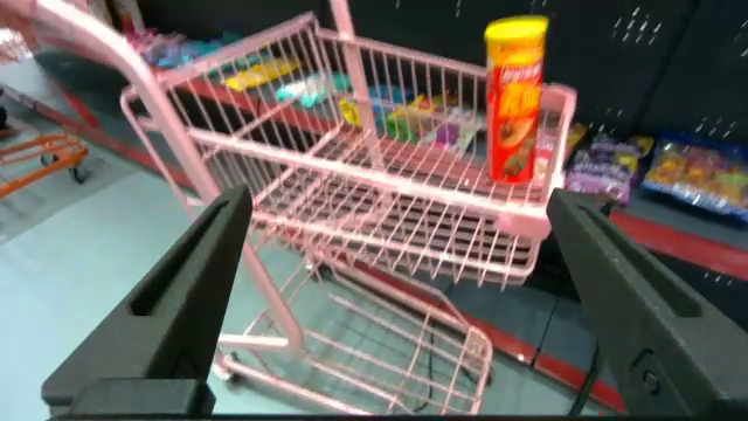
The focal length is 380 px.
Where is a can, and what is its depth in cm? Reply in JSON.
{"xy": [516, 99], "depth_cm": 46.8}
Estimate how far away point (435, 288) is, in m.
1.043
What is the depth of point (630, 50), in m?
0.763
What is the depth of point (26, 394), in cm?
104.0
